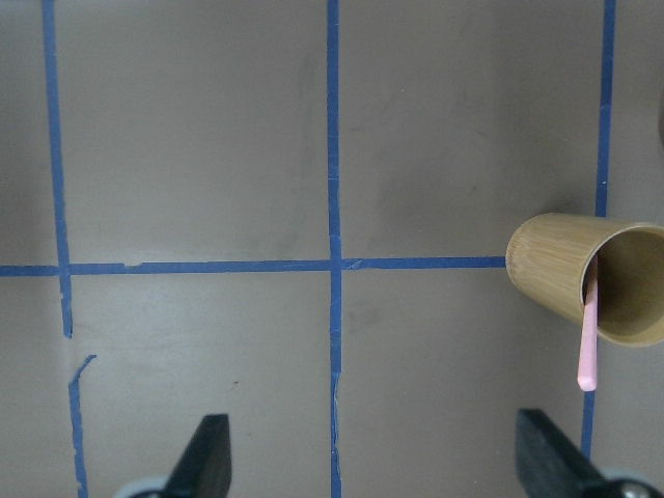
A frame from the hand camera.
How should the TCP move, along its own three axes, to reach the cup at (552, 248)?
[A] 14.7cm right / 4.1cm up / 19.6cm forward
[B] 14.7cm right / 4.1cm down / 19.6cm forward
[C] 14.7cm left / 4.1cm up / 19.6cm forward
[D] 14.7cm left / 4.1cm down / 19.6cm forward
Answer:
A
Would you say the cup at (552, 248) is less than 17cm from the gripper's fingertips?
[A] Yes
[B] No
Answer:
B
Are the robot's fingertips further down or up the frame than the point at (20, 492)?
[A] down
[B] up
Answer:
B
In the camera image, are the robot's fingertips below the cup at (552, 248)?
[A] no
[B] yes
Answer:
B
